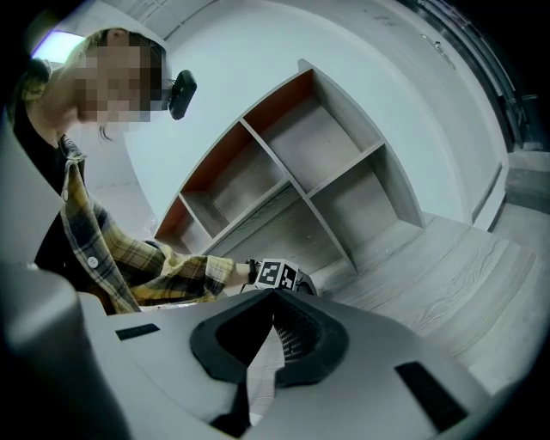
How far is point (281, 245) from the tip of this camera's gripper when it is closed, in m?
0.38

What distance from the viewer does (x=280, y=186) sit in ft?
1.12

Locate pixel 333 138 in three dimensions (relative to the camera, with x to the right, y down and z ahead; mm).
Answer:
(200, -288, 374)

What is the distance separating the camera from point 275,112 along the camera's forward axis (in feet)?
1.16

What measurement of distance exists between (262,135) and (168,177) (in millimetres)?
507

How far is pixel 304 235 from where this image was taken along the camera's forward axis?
458 mm

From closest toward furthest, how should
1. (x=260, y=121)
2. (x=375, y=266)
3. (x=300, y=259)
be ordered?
(x=375, y=266), (x=260, y=121), (x=300, y=259)

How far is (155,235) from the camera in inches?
18.44

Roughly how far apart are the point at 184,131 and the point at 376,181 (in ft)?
2.72

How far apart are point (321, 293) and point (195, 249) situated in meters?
0.59

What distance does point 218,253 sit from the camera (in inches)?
21.74

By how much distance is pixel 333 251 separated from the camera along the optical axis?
0.45m

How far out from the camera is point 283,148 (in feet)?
1.37

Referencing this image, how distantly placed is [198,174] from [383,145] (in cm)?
58.5

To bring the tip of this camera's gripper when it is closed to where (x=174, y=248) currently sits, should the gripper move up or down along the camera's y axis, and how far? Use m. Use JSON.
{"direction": "down", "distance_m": 0.073}

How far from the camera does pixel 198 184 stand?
435 millimetres

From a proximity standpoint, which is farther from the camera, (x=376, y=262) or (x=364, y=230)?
(x=364, y=230)

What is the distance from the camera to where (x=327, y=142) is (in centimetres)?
38.2

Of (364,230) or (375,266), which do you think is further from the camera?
(364,230)

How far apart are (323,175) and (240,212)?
333mm

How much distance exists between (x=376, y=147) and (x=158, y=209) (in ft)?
3.24

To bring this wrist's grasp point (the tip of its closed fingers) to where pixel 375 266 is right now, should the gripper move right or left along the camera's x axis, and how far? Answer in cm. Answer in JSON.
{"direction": "right", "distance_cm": 29.0}

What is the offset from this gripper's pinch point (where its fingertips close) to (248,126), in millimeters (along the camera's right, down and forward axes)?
(-69, -329, 210)

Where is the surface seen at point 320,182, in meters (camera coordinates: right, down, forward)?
(0.154, -0.140, 0.423)

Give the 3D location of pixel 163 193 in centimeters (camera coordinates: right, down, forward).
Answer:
(-58.2, -15.2, 54.2)

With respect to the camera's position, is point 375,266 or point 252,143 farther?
point 252,143

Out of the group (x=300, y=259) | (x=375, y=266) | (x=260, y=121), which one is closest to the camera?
(x=375, y=266)
